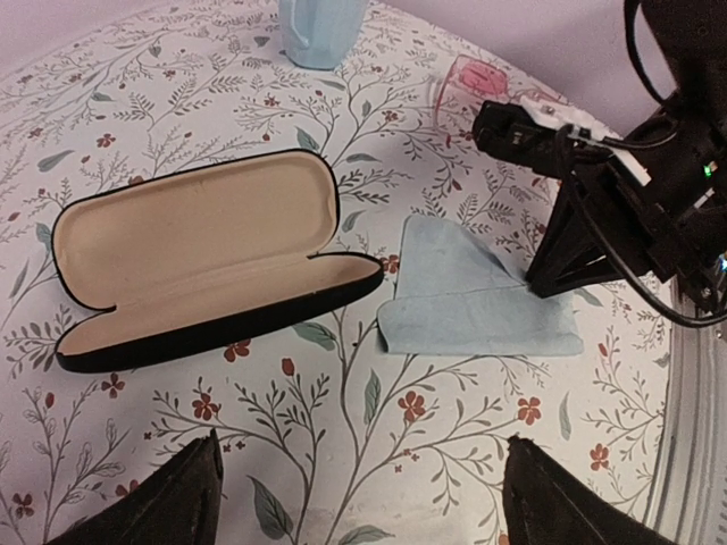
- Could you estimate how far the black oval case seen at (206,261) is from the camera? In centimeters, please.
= 19.7
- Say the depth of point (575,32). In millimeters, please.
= 432
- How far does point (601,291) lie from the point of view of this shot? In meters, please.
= 0.269
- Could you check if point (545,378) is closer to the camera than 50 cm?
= Yep
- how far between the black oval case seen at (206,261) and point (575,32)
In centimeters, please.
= 57.0
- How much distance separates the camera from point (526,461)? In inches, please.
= 3.3
